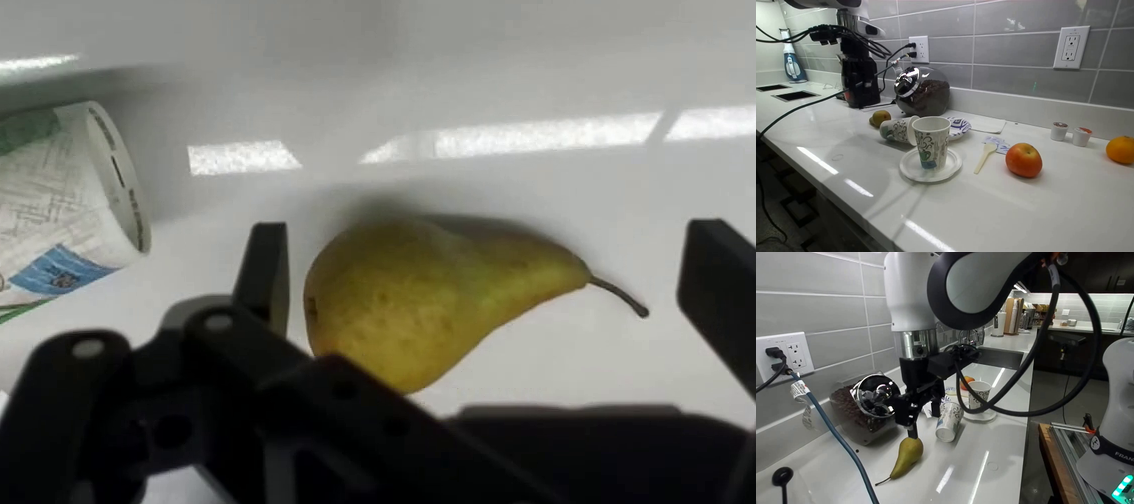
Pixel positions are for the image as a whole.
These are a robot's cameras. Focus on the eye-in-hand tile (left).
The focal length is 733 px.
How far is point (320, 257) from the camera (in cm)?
27.7
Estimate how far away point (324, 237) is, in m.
0.31
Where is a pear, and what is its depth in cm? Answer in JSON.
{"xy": [404, 297], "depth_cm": 25.3}
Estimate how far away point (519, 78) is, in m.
0.29
